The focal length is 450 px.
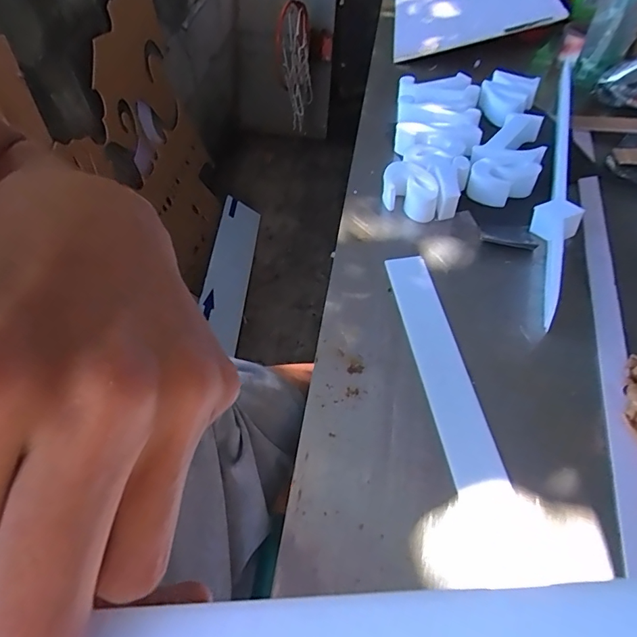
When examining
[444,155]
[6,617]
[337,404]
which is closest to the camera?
[6,617]

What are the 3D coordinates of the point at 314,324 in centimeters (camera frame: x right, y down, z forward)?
(-1.3, 1.9, 154.2)

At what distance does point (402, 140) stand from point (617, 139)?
0.34 metres

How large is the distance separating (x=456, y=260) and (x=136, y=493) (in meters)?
0.56

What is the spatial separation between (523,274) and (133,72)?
1.47m

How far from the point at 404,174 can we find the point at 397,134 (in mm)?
122

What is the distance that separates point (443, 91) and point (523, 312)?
0.46 m

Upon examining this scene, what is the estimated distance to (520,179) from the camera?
0.64m

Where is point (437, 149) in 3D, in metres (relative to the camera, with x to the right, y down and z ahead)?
(0.178, -0.254, 0.683)

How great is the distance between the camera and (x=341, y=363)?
1.688ft

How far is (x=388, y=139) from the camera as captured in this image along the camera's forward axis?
76.1 cm

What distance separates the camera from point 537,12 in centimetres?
101.1

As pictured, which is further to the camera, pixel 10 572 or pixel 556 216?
pixel 556 216

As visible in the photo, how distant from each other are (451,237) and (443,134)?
0.628 ft

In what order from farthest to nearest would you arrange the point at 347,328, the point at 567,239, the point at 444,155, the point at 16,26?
the point at 16,26, the point at 444,155, the point at 567,239, the point at 347,328

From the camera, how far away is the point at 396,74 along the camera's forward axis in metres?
0.94

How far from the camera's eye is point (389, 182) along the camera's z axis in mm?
648

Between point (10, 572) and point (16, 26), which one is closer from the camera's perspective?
point (10, 572)

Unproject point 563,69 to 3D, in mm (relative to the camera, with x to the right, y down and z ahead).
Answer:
(482, -490, 893)

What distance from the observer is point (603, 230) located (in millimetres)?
613

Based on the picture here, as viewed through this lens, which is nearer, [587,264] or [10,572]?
[10,572]

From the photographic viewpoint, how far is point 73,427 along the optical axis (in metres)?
0.08

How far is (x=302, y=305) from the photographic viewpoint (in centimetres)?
159.5
